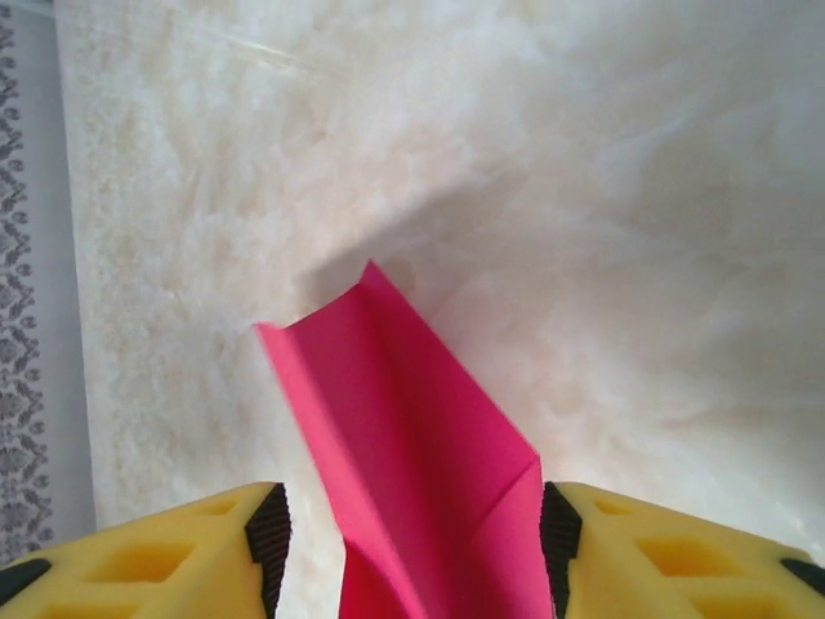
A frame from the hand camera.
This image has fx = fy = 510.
**Question:** From this vantage point, how far off is the paper near x=413, y=427?
Options: 25.8 cm | 17.4 cm
**Answer:** 17.4 cm

